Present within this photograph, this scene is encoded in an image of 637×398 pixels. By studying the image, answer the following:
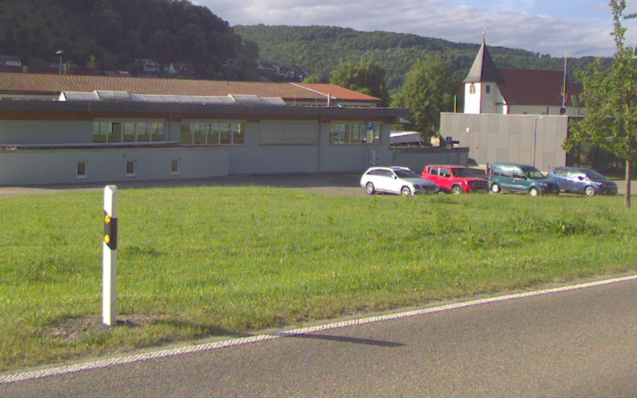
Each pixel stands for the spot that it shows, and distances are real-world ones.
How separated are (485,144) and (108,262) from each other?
61261mm

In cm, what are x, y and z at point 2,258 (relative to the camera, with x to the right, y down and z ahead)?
(-499, 94, 1004)

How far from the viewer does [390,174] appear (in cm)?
3695

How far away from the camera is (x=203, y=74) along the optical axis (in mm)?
71950

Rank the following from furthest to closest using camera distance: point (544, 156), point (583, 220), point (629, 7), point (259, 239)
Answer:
point (544, 156)
point (629, 7)
point (583, 220)
point (259, 239)

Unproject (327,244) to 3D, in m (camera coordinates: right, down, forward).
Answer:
(0.14, 0.84, 13.14)

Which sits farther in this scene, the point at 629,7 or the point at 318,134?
the point at 318,134

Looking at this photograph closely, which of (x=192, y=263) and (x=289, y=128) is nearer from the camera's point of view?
(x=192, y=263)

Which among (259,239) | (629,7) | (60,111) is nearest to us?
(259,239)

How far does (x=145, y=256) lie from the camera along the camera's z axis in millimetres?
10980

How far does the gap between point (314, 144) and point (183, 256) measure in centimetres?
3911

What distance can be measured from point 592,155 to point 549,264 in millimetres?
59606

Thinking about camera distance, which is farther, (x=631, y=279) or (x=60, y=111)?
(x=60, y=111)

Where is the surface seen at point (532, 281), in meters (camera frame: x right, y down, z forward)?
(2.31, 0.86, 7.94)

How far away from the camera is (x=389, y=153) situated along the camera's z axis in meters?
54.7

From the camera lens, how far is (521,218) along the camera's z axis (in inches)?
655

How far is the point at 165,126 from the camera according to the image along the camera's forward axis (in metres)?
43.3

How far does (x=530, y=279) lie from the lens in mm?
8100

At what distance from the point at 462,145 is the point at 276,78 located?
24981mm

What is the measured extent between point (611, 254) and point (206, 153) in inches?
1401

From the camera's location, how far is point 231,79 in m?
71.2

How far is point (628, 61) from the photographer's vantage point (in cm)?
2437

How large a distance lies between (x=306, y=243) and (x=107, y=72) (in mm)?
58041
